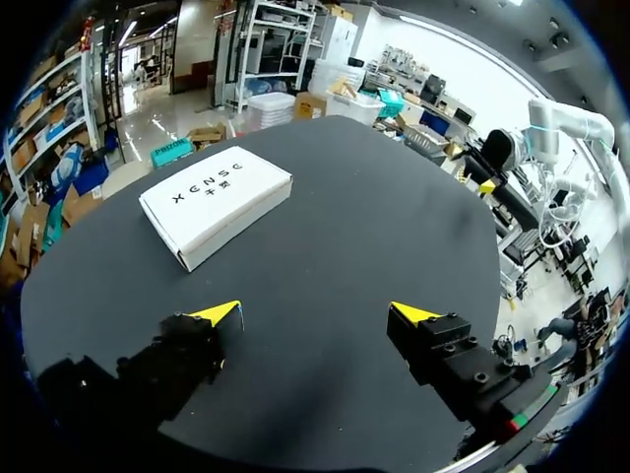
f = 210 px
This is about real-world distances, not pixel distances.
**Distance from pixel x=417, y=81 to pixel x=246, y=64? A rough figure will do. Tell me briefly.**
The estimated distance from pixel x=417, y=81 to pixel x=246, y=64 is 360 cm.

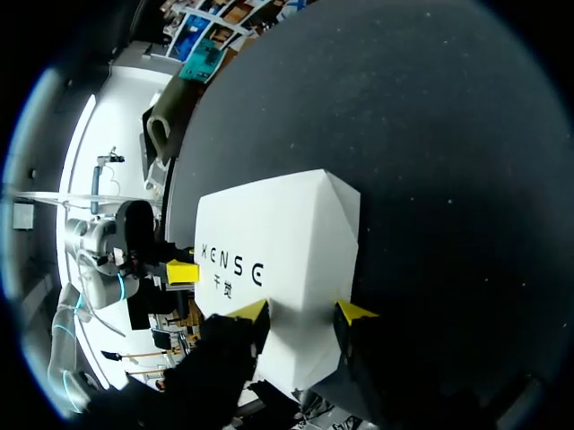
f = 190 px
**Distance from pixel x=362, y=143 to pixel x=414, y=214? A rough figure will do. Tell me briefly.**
The estimated distance from pixel x=362, y=143 to pixel x=414, y=214 is 6 cm.

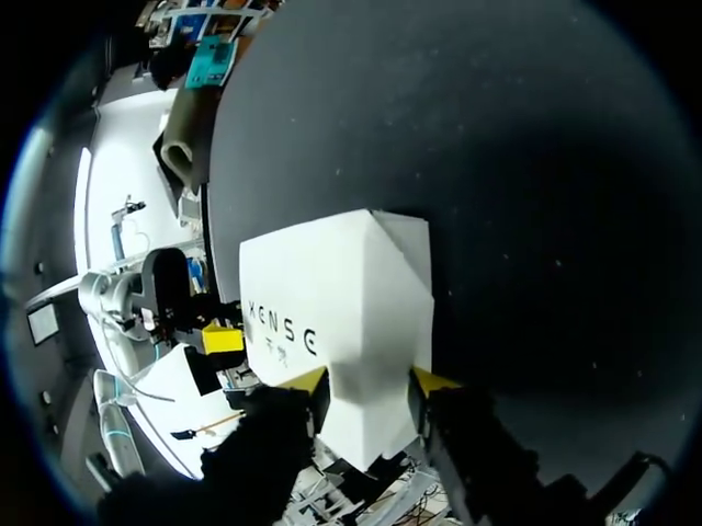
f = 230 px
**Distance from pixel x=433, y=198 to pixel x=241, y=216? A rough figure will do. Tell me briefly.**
The estimated distance from pixel x=433, y=198 to pixel x=241, y=216 is 34 cm.

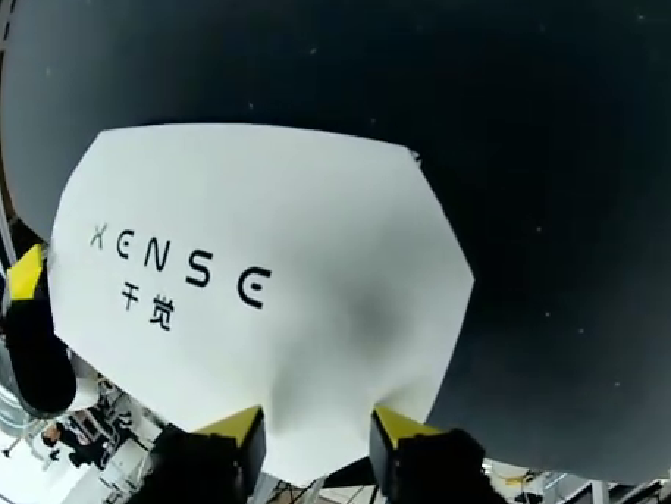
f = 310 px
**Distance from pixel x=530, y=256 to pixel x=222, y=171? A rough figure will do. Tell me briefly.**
The estimated distance from pixel x=530, y=256 to pixel x=222, y=171 is 16 cm.

